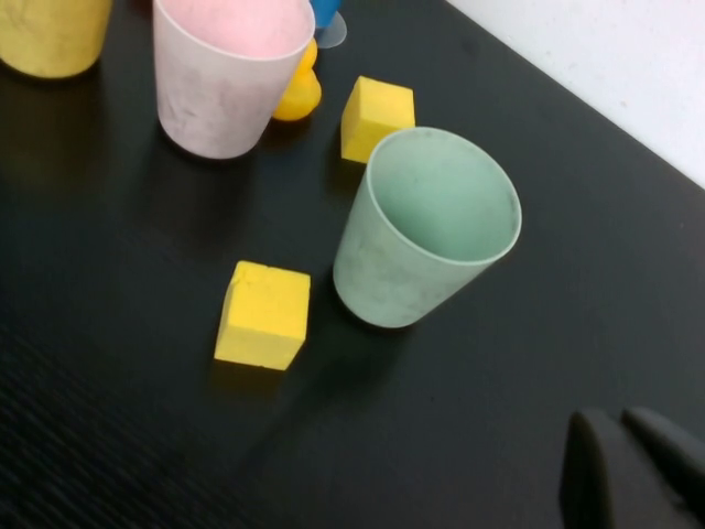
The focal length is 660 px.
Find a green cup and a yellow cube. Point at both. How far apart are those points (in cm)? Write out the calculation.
Green cup: pixel (436, 212), depth: about 38.0 cm
Yellow cube: pixel (266, 308), depth: about 31.3 cm
Offset in the image plane: about 10.3 cm
Depth offset = 38.0 - 31.3 = 6.7 cm
Straight-line distance = sqrt(offset in the image plane^2 + depth offset^2) = sqrt(10.3^2 + 6.7^2) = 12.3 cm
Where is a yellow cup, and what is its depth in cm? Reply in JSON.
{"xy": [52, 39], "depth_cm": 37.0}
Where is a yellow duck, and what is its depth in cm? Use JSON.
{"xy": [300, 101], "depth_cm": 43.7}
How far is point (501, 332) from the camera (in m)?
0.411
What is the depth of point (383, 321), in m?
0.370
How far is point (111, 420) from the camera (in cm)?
29.9
